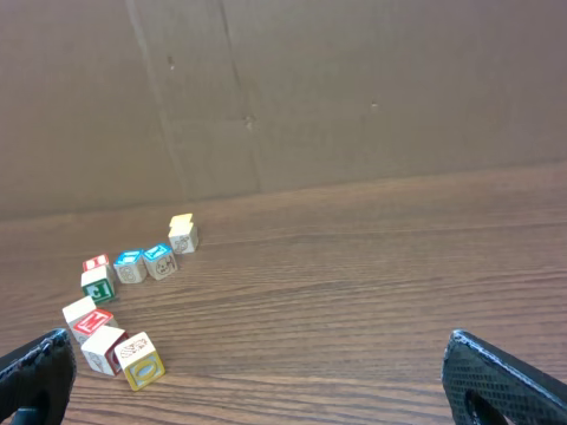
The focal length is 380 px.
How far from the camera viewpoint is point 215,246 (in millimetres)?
518

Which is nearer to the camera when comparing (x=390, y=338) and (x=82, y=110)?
(x=390, y=338)

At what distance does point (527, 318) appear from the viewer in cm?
32.5

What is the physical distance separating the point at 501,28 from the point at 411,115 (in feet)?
0.47

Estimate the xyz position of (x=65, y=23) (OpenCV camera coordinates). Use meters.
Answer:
(-0.339, -0.295, 0.568)

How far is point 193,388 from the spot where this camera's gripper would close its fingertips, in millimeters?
255

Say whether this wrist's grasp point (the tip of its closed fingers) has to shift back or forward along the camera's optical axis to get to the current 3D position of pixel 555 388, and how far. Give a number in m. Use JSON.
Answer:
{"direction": "back", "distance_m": 0.027}

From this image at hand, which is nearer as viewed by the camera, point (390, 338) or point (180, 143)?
point (390, 338)

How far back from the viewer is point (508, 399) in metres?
0.07

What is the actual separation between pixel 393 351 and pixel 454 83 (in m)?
0.39

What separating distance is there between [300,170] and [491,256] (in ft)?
1.02

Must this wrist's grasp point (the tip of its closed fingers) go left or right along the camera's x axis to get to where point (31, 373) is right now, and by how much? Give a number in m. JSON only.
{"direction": "left", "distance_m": 0.045}

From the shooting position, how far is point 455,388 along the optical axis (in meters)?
0.09

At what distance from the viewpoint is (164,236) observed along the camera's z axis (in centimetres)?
57.2

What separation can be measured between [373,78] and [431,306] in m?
0.33

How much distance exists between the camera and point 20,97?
64.2 centimetres

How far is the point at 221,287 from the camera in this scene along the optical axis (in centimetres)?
43.2

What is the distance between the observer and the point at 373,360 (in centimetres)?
31.2

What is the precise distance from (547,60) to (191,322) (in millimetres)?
544

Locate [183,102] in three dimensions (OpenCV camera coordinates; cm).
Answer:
(-16.0, -17.6, 59.9)

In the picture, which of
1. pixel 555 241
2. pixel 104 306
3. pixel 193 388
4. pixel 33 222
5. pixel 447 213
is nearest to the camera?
pixel 193 388

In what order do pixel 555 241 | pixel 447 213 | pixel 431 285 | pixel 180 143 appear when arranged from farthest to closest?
pixel 180 143 → pixel 447 213 → pixel 555 241 → pixel 431 285

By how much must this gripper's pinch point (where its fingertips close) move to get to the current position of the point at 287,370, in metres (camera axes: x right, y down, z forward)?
(0.010, 0.095, 0.222)

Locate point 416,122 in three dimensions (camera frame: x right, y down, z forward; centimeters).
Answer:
(19.1, -13.1, 56.8)

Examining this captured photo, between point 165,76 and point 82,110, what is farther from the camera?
point 82,110

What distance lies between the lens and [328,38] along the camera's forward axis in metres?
0.53

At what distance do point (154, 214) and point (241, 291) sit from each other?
30.7cm
